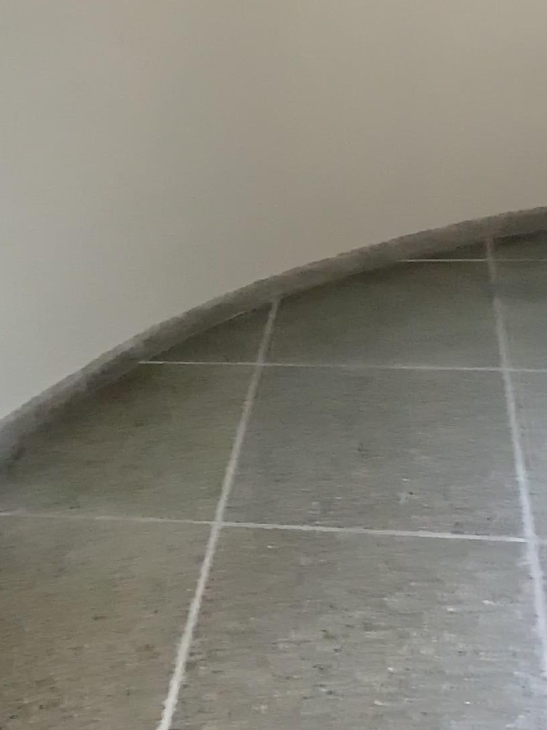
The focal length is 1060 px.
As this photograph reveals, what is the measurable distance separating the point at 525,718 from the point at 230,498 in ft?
2.81

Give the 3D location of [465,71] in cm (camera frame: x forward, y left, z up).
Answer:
(340, -61, 93)

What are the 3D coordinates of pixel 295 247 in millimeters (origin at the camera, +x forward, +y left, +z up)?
(3382, -69, 373)

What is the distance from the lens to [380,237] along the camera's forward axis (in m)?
3.53

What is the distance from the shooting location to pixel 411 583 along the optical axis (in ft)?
7.14

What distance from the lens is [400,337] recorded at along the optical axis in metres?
3.09

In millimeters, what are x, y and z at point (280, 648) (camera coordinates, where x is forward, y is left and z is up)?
(2028, -13, -541)

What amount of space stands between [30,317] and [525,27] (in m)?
1.85

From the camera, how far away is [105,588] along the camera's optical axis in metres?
2.20

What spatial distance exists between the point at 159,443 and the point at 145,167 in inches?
30.3

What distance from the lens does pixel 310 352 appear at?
3.03 metres

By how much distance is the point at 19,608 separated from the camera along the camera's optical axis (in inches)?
84.8

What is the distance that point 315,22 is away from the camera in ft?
10.1

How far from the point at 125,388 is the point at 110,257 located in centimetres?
36

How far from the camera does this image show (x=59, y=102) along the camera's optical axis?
259cm

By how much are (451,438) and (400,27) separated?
134cm

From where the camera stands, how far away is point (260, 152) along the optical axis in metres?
3.15
